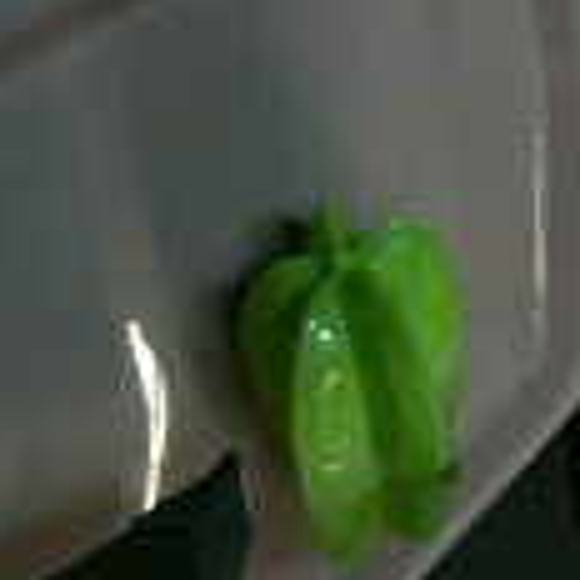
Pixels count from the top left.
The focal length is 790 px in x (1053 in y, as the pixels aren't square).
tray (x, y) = x=52, y=217
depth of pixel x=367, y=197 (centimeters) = 20
